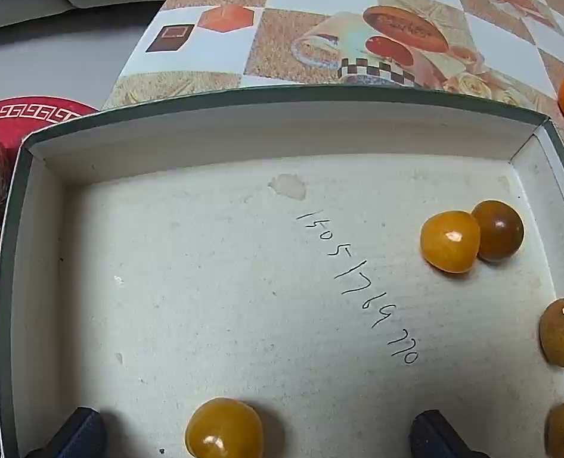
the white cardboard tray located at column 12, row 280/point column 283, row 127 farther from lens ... point column 283, row 127
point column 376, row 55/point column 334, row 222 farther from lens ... point column 376, row 55
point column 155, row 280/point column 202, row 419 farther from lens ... point column 155, row 280
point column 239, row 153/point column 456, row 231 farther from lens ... point column 239, row 153
